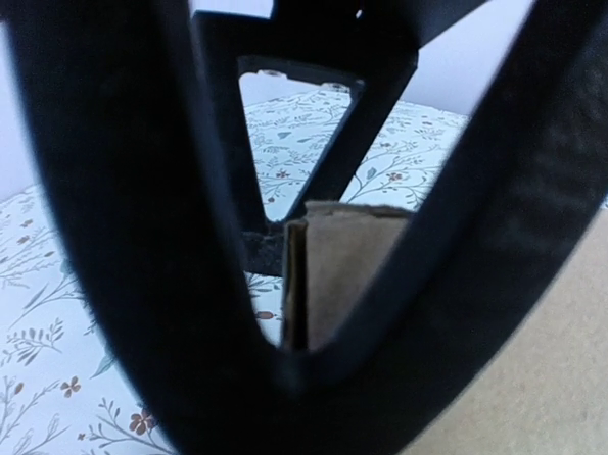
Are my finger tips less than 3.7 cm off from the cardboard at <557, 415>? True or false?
False

